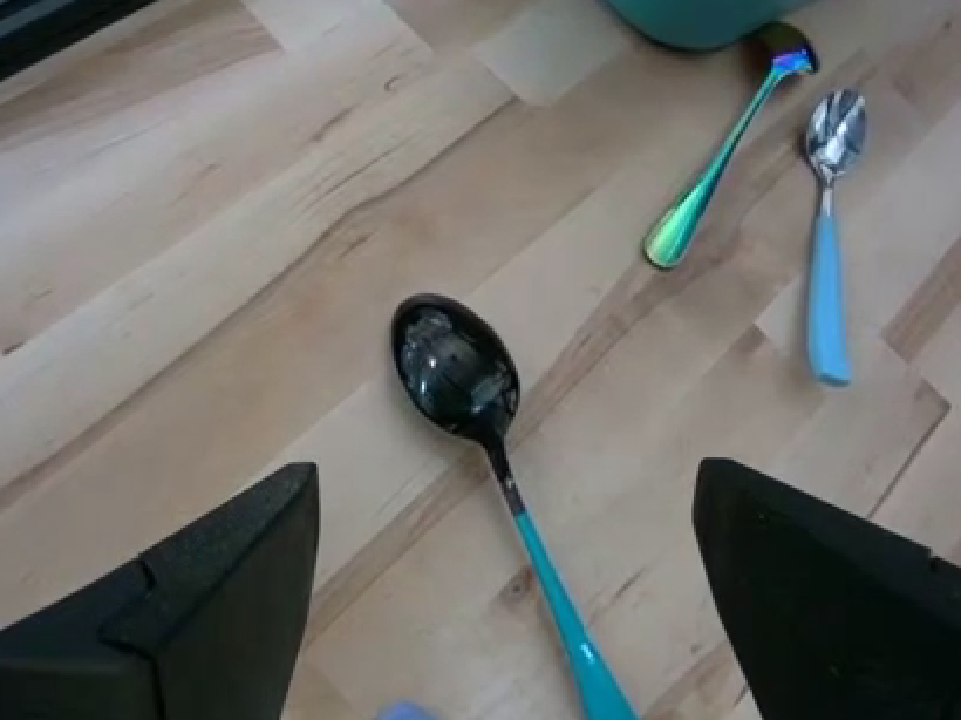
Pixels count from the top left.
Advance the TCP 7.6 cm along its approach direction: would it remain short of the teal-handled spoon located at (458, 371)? yep
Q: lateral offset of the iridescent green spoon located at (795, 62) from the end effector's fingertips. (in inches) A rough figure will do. 6 right
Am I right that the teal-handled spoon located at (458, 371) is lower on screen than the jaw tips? nope
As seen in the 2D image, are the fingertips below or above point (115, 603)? above
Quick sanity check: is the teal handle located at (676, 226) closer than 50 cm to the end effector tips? yep
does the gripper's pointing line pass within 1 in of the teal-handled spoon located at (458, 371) nope
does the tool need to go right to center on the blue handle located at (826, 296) yep
